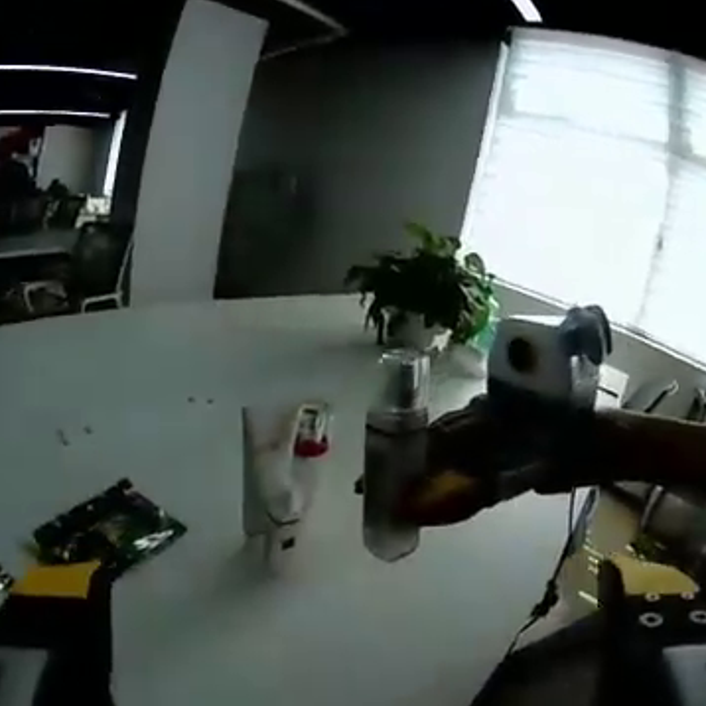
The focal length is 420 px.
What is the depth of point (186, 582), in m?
0.350
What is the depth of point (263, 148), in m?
3.367
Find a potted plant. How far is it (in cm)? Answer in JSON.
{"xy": [423, 294], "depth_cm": 104.5}
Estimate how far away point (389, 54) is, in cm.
247.5
